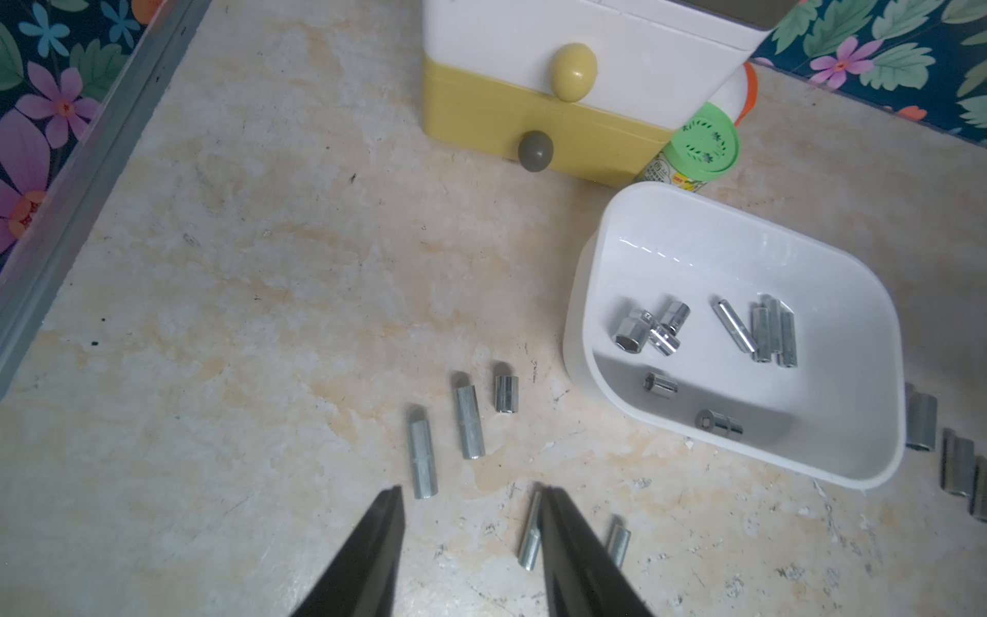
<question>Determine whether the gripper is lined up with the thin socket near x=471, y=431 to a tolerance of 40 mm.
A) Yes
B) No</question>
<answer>B) No</answer>
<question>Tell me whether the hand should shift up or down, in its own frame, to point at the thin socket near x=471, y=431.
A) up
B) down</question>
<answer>B) down</answer>
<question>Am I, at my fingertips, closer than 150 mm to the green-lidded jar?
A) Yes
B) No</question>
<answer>B) No</answer>
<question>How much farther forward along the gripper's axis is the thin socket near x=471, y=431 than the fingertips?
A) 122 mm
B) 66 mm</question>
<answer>A) 122 mm</answer>
